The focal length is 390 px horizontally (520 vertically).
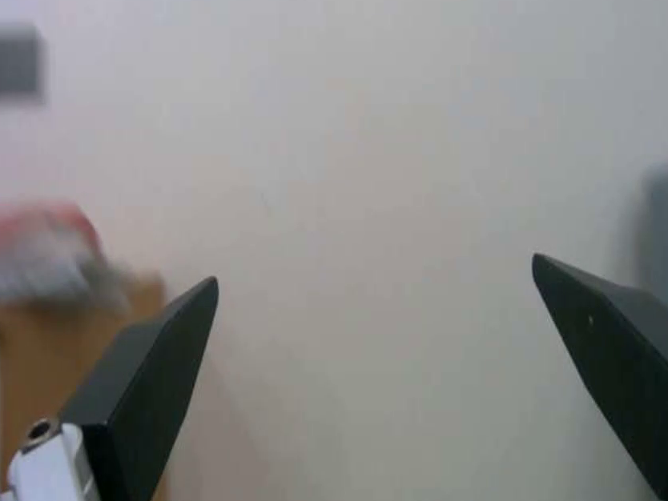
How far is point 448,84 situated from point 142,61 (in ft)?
1.794

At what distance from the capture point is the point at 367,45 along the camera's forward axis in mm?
679

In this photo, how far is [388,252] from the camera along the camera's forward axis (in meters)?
0.679

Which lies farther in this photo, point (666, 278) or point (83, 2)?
point (83, 2)

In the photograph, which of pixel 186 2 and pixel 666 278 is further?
pixel 186 2

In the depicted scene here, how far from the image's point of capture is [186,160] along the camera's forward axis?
2.289 ft

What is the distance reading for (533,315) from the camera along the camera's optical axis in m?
0.665

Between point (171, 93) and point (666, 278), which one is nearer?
point (666, 278)

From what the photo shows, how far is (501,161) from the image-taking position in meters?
0.665

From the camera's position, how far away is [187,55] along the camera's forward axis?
696 millimetres

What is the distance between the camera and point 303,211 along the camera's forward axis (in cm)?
68.7

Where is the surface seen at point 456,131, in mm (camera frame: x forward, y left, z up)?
(670, -214, 156)

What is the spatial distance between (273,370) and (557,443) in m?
0.506

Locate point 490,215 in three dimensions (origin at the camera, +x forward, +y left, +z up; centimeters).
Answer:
(66.7, -27.2, 4.5)

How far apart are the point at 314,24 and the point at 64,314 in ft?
1.656

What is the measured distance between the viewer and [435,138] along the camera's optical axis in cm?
67.2

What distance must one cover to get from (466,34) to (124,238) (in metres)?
0.663

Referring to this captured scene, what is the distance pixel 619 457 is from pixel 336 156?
63.1 centimetres

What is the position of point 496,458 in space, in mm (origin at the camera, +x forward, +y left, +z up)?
(673, -284, -273)

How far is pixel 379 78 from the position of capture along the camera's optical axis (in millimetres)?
678

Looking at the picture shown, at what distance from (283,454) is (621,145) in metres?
0.716
